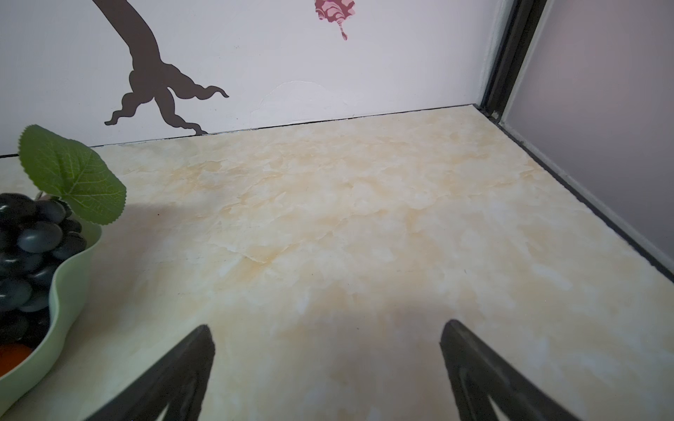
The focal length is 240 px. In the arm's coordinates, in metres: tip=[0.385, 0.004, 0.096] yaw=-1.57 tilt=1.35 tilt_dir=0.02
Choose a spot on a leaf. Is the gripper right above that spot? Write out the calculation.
Leaf: at (73, 174)
Where the gripper would land: (339, 396)
Gap right in the picture ≈ -0.177 m
Gap up in the picture ≈ 0.101 m
Picture right, in the arm's axes = (cos(yaw), sin(yaw)) = (cos(-1.57), sin(-1.57)) = (0.001, -1.000)
Picture up, in the arm's axes = (-sin(yaw), cos(yaw)) = (1.000, 0.001)
Move = gap right × picture right + gap up × picture up = -0.177 × (0.001, -1.000) + 0.101 × (1.000, 0.001) = (0.101, 0.177) m
New position = tip + move = (0.385, 0.004) + (0.101, 0.177) = (0.486, 0.181) m
Distance to move = √(0.101² + 0.177²) = 0.204 m
Lined up (within 0.02 m)? 0.204 ≥ 0.02, so no
